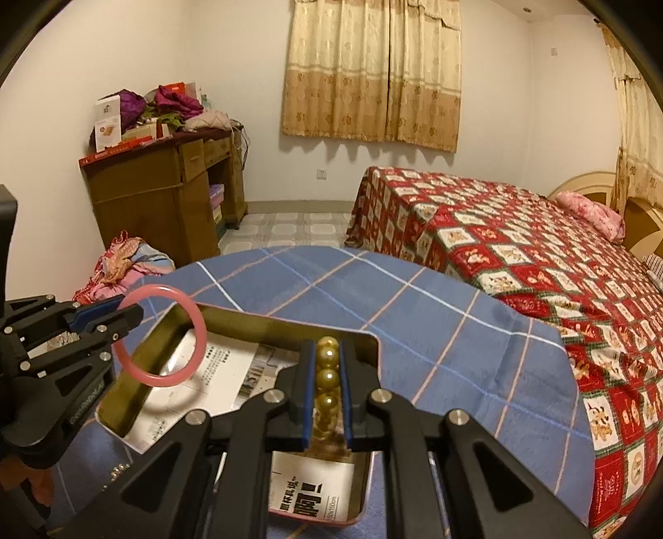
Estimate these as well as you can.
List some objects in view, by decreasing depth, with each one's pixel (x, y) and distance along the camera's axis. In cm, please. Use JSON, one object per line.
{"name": "purple cloth", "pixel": [166, 100], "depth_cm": 91.6}
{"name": "wooden desk", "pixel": [157, 192], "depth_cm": 88.2}
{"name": "blue plaid tablecloth", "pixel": [446, 344], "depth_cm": 25.0}
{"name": "rectangular metal tray", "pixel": [303, 334], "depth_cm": 22.2}

